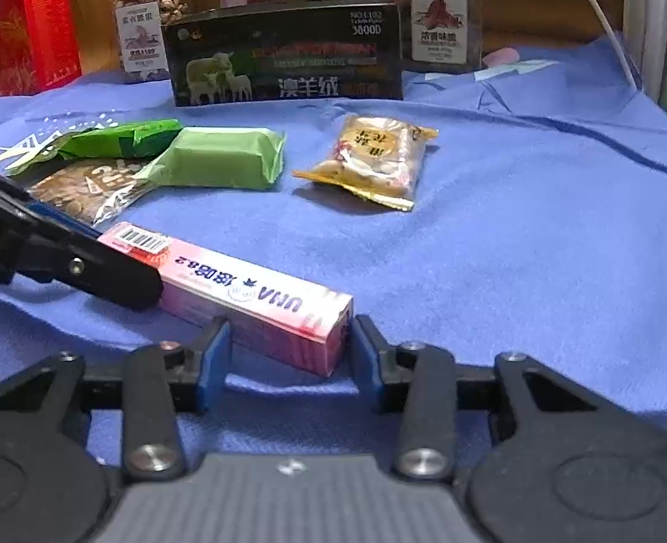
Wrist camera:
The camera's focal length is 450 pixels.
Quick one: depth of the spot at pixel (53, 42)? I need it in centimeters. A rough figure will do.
51 cm

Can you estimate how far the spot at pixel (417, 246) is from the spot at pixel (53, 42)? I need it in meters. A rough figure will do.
0.62 m

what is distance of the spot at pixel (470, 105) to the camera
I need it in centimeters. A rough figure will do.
34 cm

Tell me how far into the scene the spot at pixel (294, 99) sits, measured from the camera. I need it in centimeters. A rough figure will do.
36 cm

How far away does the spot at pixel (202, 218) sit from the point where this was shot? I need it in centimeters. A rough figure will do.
23 cm

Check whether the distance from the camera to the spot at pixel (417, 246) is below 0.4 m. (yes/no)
Yes

